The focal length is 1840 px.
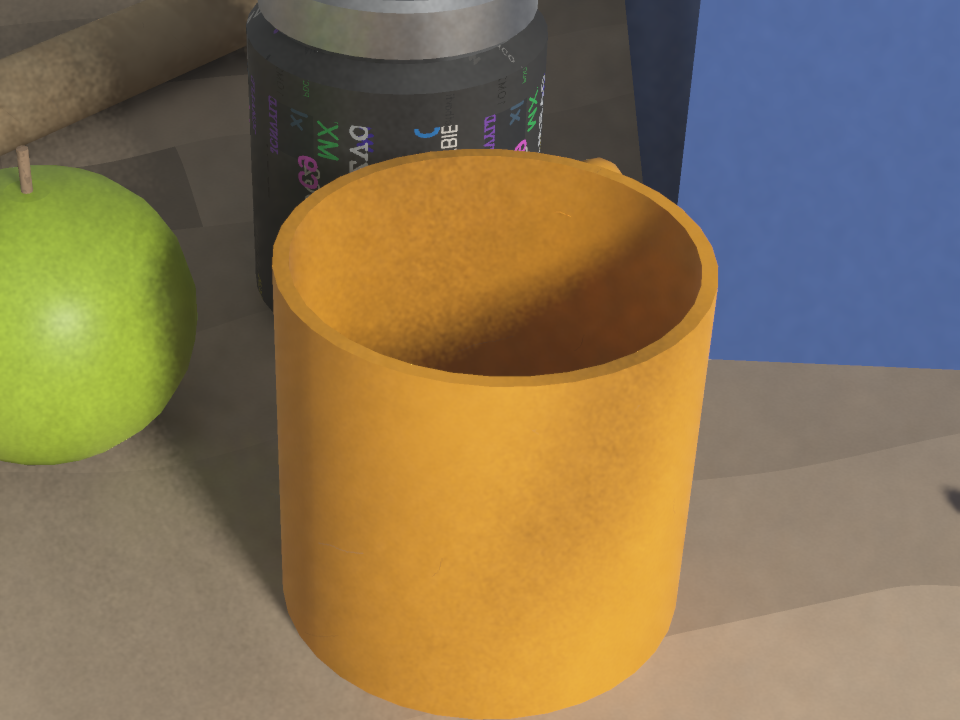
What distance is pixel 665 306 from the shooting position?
370 mm

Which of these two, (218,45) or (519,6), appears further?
(218,45)

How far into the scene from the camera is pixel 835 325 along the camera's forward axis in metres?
0.45

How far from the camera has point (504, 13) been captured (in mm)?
410

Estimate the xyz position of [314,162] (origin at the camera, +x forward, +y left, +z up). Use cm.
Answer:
(42.1, 3.8, 4.5)

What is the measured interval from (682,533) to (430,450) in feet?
0.23

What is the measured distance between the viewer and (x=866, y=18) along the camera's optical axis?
1.330 feet

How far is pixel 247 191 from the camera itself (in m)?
0.52

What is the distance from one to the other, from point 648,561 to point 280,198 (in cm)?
13.8

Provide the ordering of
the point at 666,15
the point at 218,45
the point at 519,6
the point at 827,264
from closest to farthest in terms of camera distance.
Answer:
the point at 519,6, the point at 827,264, the point at 666,15, the point at 218,45

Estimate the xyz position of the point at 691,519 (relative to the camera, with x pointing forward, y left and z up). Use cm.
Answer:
(40.8, -4.7, -3.5)

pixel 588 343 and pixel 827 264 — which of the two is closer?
pixel 588 343

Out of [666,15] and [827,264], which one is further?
[666,15]

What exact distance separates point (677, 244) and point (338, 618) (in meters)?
0.10

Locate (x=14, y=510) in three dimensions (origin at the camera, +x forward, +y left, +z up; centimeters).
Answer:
(40.2, 10.1, -3.3)

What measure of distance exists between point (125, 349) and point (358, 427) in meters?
0.08

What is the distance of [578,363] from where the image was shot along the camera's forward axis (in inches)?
15.70

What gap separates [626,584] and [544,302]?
2.84 inches

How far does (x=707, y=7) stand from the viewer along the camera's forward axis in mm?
405

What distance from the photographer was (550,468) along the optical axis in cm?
32.2

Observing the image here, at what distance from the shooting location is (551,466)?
32.2 cm

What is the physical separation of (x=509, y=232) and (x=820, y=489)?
9.6cm

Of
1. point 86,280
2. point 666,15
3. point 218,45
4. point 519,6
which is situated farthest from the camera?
point 218,45
